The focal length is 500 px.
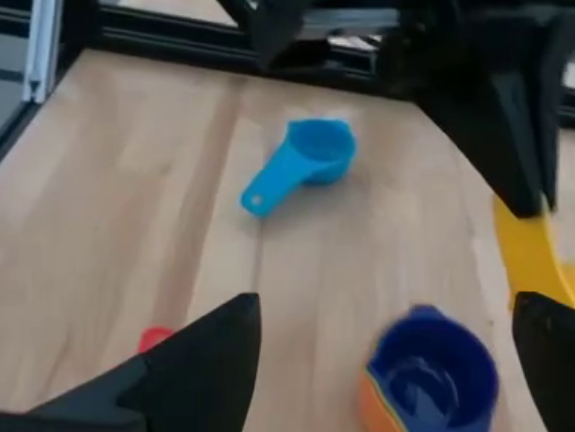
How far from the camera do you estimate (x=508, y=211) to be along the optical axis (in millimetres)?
199

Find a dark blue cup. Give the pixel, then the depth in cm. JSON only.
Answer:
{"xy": [427, 382], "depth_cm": 31.5}

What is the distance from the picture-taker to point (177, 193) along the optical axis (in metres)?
0.437

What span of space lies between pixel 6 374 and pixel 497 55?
32.6 centimetres

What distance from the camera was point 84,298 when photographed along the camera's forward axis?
35.9 cm

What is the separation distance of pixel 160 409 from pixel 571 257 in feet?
1.532

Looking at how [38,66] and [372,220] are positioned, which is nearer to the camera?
[372,220]

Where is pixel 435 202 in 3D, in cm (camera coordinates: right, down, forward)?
(14.3, -1.3, 46.5)

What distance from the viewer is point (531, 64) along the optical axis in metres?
0.182

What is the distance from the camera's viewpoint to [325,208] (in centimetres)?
44.3

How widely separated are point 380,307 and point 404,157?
19.0 centimetres

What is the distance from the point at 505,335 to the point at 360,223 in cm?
15.2

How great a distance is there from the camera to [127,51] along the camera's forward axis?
1.871 feet

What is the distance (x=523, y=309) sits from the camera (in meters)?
0.096

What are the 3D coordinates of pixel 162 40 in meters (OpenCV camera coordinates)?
(-0.138, -0.196, 0.573)

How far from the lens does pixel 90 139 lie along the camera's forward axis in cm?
47.2
